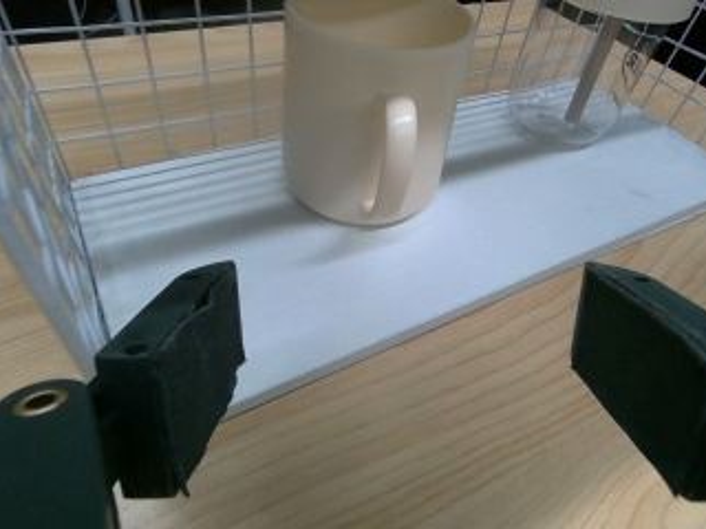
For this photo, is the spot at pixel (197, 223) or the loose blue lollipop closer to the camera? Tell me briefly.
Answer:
I don't see a loose blue lollipop.
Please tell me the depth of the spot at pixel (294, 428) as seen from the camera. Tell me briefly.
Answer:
I'd estimate 18.6 centimeters.
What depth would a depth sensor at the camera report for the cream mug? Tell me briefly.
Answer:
19.1 centimeters from the camera.
